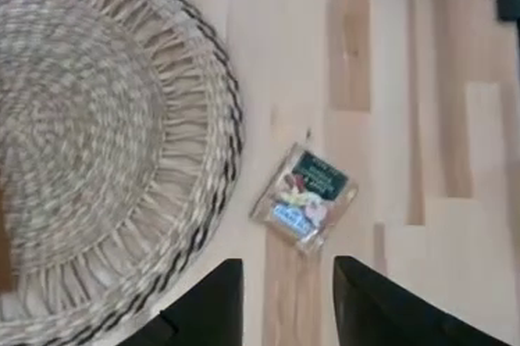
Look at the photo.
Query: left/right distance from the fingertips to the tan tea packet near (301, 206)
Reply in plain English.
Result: With respect to the gripper tips, the lateral displacement of the tan tea packet near (301, 206) is 3.1 cm to the right.
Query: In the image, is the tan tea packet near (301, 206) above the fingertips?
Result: Yes.
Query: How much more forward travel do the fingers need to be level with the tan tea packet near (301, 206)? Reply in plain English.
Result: Moving straight along its axis, the tool tip reaches the level of the tan tea packet near (301, 206) after 25.4 cm.
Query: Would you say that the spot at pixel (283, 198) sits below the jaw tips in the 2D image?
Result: No.
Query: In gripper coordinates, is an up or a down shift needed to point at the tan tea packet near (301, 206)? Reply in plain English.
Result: In the gripper frame, the vertical direction toward the tan tea packet near (301, 206) is down.
